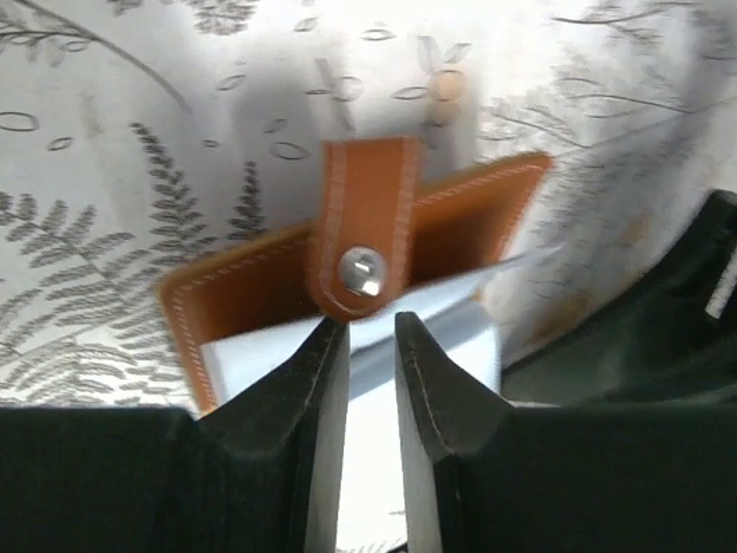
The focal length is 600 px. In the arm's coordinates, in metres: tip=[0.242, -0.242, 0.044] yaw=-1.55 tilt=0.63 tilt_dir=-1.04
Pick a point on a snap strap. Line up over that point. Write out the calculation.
Snap strap: pixel (365, 227)
Where the gripper would land: (316, 257)
Error right in the picture ≈ -0.002 m
Error up in the picture ≈ 0.027 m
Picture right, in the arm's axes = (cos(yaw), sin(yaw)) = (cos(-1.55), sin(-1.55)) = (0.021, -1.000)
Picture up, in the arm's axes = (-sin(yaw), cos(yaw)) = (1.000, 0.021)
Move = error right * picture right + error up * picture up = -0.002 * (0.021, -1.000) + 0.027 * (1.000, 0.021) = (0.027, 0.003) m
Goal = tip + move = (0.242, -0.242) + (0.027, 0.003) = (0.269, -0.239) m
Distance to move = sqrt(0.027^2 + 0.003^2) = 0.027 m
Already lined up (within 0.02 m)? 0.027 >= 0.02, so no
